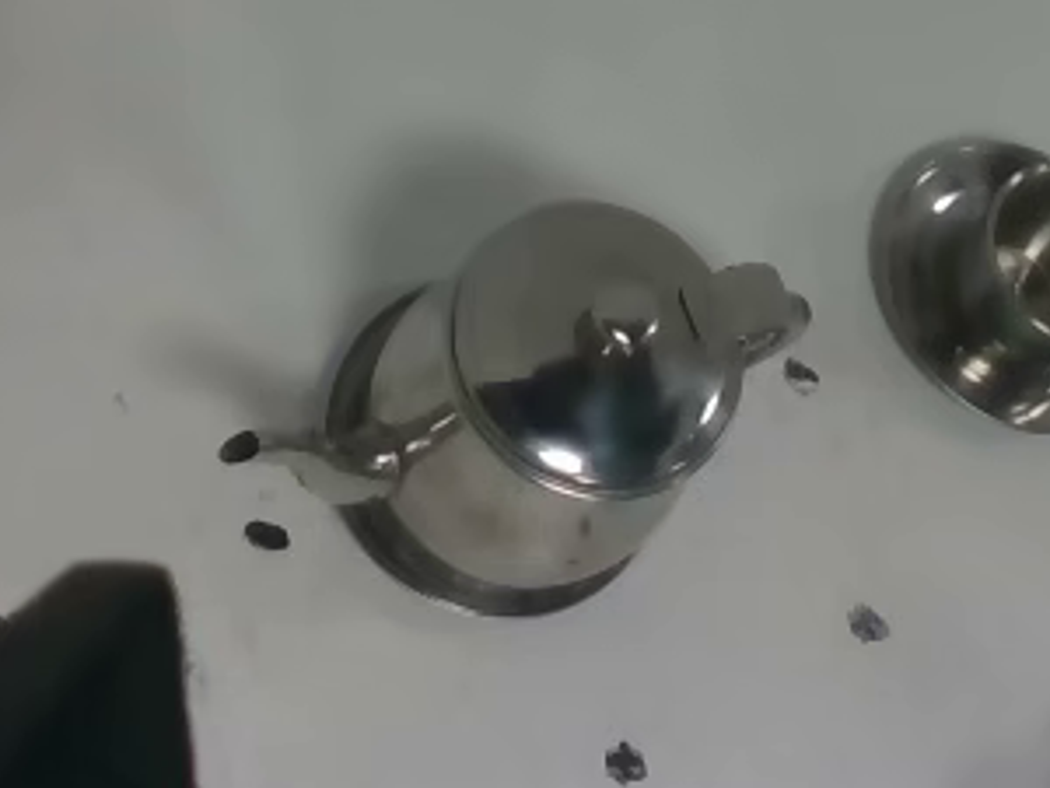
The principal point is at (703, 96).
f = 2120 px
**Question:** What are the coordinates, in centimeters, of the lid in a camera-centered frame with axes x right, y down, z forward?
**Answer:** (-2.5, 5.6, 47.5)

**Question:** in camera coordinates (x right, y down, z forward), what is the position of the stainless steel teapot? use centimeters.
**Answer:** (-4.0, 6.9, 46.9)

